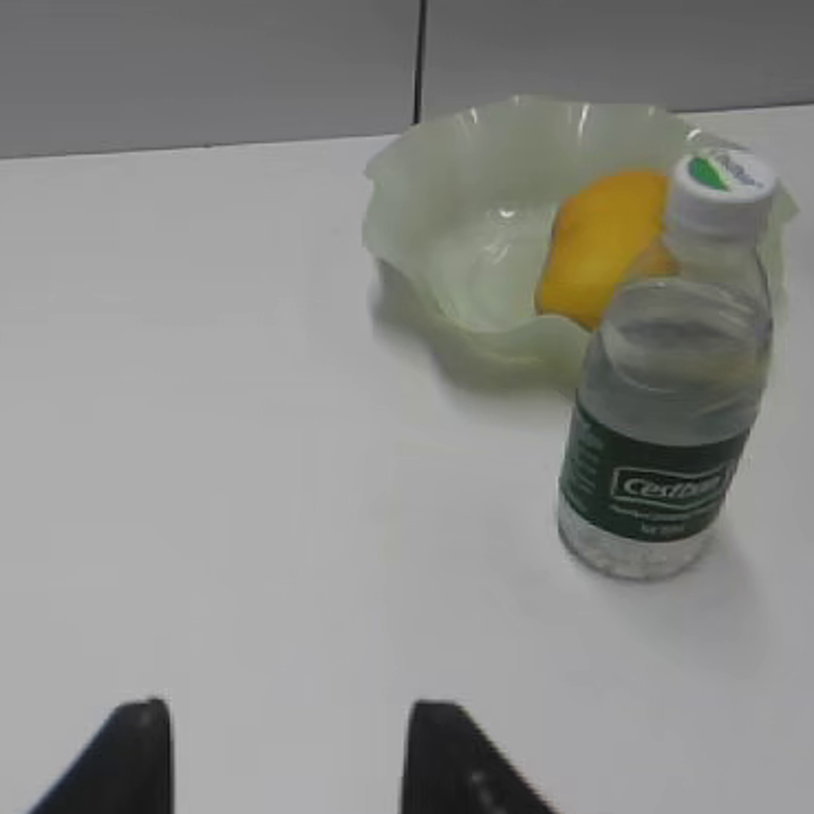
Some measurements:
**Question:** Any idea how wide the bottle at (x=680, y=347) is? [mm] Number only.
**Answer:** 58

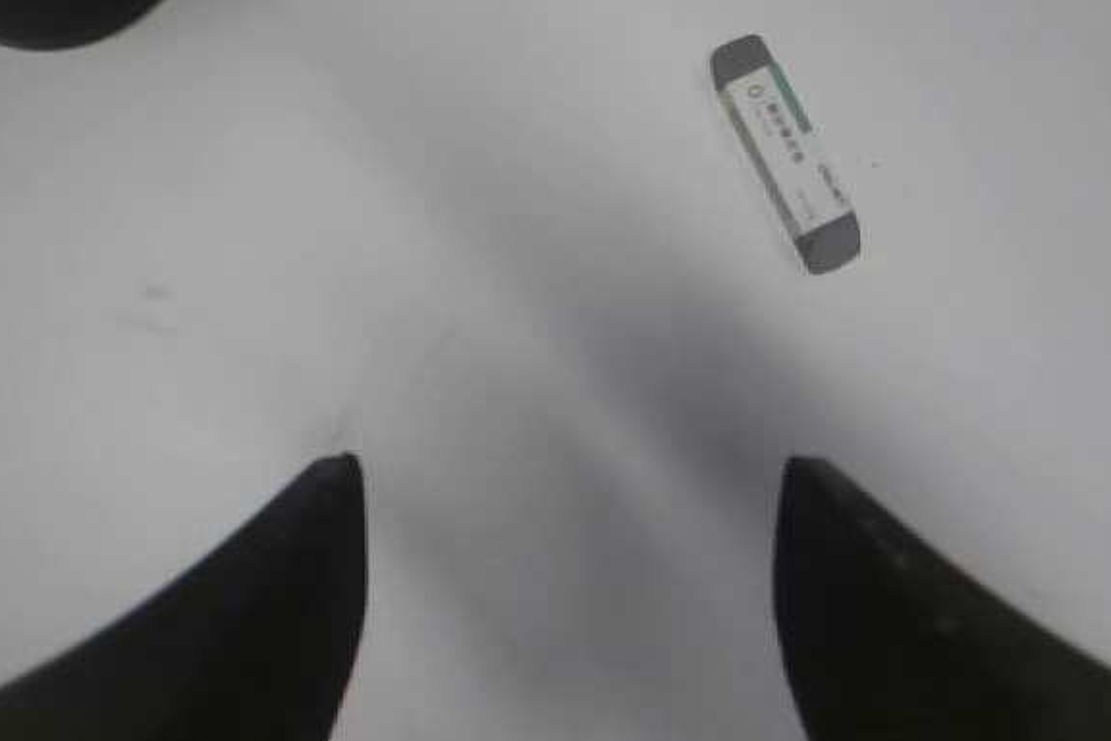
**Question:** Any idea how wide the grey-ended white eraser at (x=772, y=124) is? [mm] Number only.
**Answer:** 18

